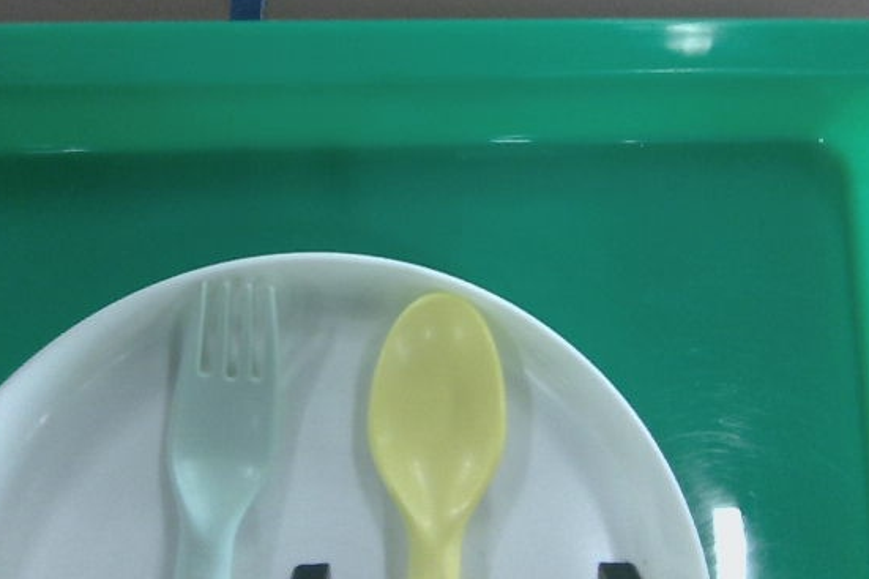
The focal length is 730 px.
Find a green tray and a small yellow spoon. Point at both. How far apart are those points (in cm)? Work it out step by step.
Green tray: pixel (382, 185), depth ≈ 19.3 cm
Small yellow spoon: pixel (439, 422), depth ≈ 17.6 cm
Gap in the image plane ≈ 5.9 cm
Depth gap = 19.3 − 17.6 = 1.7 cm
Distance = √(gap in the image plane² + depth gap²) = √(5.9² + 1.7²) = 6.1 cm
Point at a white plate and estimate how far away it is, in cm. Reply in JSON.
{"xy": [82, 455], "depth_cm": 17.2}
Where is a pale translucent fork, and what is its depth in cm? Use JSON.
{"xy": [226, 414], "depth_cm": 17.4}
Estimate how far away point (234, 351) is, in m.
0.17
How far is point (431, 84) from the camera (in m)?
0.17
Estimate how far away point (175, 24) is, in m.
0.16
